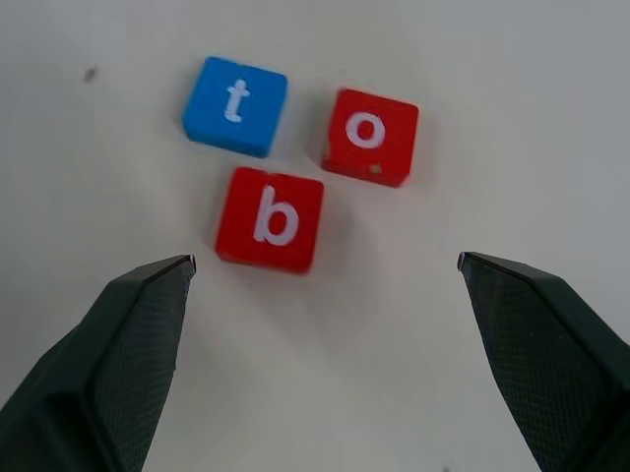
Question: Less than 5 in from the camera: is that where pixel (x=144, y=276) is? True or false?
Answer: True

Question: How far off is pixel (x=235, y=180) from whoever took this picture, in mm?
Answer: 132 mm

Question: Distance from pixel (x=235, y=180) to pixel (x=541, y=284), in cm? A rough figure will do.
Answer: 10 cm

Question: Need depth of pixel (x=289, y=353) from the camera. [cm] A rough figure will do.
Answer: 13 cm

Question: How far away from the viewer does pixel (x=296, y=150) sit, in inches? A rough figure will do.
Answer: 6 in

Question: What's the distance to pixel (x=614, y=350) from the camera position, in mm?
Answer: 61 mm

